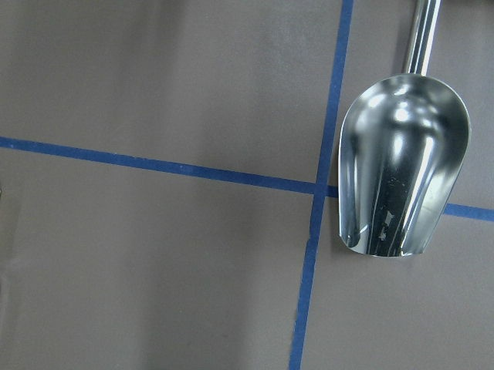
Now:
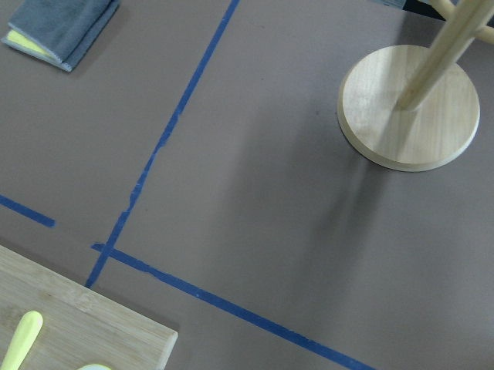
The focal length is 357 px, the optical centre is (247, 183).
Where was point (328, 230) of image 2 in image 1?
[136, 42]
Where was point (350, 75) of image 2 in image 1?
out of view
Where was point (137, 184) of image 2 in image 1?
out of view
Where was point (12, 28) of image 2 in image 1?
out of view
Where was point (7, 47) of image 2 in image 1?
out of view
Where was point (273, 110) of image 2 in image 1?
out of view
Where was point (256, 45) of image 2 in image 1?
out of view
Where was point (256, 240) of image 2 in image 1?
[62, 72]
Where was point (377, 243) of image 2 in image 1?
[190, 41]
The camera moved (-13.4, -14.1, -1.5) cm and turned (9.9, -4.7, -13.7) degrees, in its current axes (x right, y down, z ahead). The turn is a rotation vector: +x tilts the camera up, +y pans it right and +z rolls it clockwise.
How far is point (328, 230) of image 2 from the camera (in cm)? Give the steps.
In image 1: (136, 42)
Lens distortion: small
With the camera's turn undone = (136, 42) rotated by (-9.9, 4.7, 13.7) degrees = (199, 94)
Disparity in y = 94 - 230 = -136 px
Pixels from centre = 94 - 183 = -89 px
Depth = (focal length * move down - pixels from centre * move ahead) / disparity = (357 * (-14.1) - (-89) * (-1.5)) / (-136) = (-5033.7 - 133.5) / (-136) = -5167.2 / (-136) = 38.0 cm
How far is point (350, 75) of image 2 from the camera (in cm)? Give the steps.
In image 1: out of view, so can't triangulate
Depth by eye ~ 40.9 cm
